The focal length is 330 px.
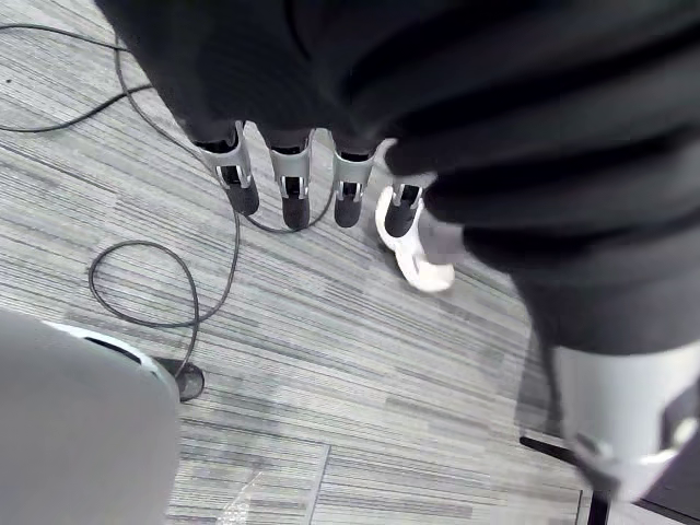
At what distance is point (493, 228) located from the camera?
9.5 cm

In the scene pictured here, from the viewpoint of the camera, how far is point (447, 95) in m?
0.061

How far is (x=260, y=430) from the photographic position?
59.5cm

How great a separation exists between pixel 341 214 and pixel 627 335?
0.154m

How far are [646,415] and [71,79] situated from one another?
761 mm

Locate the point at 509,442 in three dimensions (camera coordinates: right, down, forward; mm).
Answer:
(394, 442, 863)

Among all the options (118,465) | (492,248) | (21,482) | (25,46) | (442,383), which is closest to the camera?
(492,248)

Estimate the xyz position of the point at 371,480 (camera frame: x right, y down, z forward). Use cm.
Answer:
(2.8, 43.2, 68.8)

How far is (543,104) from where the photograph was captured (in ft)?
0.178

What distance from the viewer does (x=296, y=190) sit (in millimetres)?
184

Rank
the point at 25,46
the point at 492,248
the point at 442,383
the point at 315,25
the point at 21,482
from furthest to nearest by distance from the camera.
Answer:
the point at 442,383 → the point at 25,46 → the point at 21,482 → the point at 492,248 → the point at 315,25

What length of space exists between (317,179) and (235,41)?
62.9cm

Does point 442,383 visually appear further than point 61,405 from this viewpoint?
Yes

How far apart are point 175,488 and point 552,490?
3.160 ft

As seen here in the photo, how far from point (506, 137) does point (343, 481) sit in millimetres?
747

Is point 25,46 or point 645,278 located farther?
point 25,46

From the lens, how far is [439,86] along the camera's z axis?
60 millimetres

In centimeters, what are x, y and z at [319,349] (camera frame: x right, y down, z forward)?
(-7.6, 15.1, 65.3)

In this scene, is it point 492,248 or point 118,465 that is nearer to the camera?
point 492,248

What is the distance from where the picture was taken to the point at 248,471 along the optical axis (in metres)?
0.583

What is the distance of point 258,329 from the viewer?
1.986 ft

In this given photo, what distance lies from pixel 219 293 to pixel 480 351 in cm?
63.3

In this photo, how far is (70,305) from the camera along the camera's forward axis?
1.614ft
